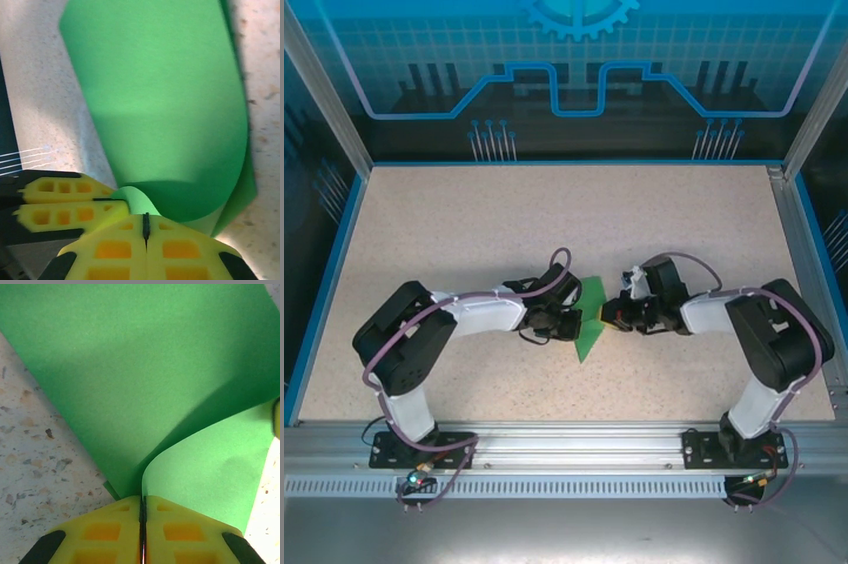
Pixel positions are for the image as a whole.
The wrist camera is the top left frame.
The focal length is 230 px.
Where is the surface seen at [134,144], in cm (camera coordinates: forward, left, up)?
(13.2, 0.3, -0.3)

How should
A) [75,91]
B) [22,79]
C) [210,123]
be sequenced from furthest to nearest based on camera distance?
[22,79]
[75,91]
[210,123]

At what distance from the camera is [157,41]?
0.098 meters

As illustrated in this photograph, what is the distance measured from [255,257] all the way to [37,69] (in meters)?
0.298

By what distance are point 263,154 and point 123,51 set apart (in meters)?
0.085

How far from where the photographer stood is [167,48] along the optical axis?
0.310 feet

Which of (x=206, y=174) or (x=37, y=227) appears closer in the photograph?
(x=206, y=174)

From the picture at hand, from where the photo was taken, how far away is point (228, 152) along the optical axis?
80 mm

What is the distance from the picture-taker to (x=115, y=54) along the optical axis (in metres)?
0.126

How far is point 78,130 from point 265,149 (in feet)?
0.537

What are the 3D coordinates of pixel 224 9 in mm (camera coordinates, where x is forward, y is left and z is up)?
(72, -27, 42)

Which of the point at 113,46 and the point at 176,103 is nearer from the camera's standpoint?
the point at 176,103

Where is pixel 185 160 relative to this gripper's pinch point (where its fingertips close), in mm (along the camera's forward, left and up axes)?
(6, -17, 27)

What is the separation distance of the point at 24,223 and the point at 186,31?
4.60 inches

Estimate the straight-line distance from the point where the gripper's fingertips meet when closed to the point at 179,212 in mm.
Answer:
23

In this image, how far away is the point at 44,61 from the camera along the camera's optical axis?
0.255m

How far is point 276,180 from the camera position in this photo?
0.069 meters

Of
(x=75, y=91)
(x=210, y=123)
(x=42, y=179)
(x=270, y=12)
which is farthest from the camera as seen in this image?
(x=75, y=91)

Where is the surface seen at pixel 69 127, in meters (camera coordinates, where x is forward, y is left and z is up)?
(0.226, 0.070, 0.013)

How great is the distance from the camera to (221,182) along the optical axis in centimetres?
8.5

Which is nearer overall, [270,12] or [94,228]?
[270,12]

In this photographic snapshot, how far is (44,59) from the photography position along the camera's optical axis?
25.2 centimetres

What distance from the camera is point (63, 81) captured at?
8.46 inches

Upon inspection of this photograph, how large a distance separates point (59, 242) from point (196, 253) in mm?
75

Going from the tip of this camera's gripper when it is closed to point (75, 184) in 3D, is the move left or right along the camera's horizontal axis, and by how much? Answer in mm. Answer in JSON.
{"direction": "left", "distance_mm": 45}

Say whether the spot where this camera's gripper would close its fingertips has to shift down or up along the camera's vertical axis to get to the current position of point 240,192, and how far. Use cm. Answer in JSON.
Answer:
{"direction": "up", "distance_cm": 1.7}

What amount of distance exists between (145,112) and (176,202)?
0.154 ft
